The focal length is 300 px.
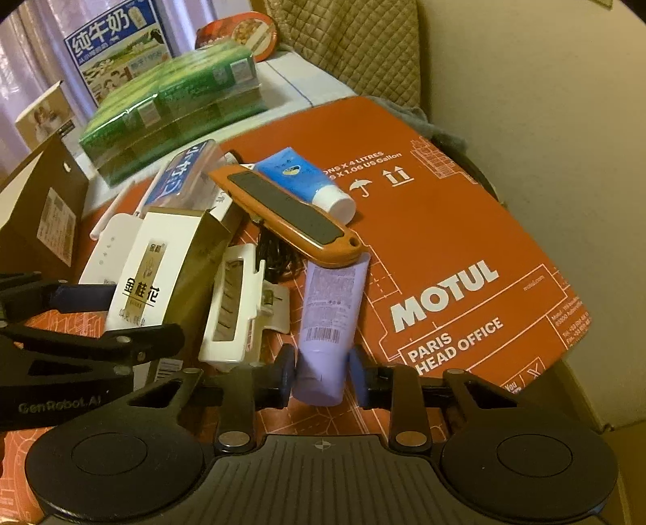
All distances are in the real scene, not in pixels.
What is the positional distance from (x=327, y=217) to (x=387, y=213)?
0.201 ft

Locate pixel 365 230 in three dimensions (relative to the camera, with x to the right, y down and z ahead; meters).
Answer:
(0.034, -0.039, 0.237)

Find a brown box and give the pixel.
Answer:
(40, 218)

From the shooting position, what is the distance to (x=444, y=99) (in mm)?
781

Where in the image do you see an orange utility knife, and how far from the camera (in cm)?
[282,214], 21.0 cm

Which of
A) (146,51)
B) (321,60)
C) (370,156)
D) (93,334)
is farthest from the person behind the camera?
(321,60)

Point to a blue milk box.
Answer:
[117,44]

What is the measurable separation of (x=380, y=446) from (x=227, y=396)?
0.042 m

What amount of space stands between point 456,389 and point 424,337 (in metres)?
0.111

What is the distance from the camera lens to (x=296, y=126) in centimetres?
34.6

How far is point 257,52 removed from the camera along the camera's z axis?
0.511m

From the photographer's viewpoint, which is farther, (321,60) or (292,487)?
(321,60)

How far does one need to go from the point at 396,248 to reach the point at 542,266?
0.402 feet

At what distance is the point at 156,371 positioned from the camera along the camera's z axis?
154 mm

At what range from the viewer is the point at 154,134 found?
32.8cm

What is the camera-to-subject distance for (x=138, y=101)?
0.291m

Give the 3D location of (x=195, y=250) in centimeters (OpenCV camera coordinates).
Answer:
(-7.8, -1.7, 17.4)

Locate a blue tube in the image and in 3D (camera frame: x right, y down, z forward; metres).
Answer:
[306,180], at (-0.014, -0.085, 0.253)

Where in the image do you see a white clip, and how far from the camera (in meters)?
(234, 307), 0.188 meters

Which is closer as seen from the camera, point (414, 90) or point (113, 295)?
point (113, 295)

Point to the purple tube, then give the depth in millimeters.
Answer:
[328, 323], 161 millimeters

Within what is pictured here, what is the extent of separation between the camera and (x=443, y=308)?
192 mm

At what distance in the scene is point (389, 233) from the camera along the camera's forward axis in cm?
23.2
